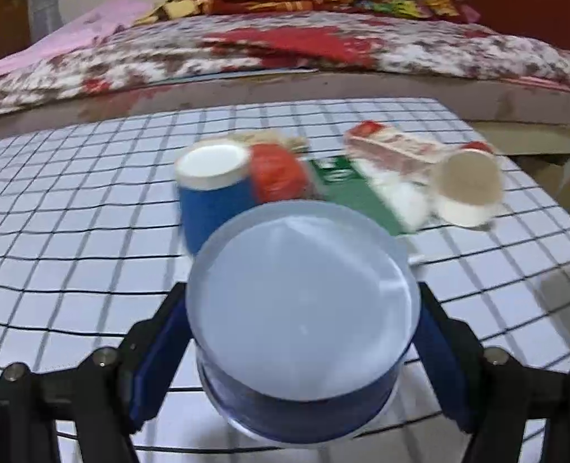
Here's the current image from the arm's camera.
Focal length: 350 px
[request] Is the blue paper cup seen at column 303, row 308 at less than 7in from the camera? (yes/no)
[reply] yes
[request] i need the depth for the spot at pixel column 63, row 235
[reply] about 28.0cm
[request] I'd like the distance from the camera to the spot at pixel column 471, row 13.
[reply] about 110.0cm
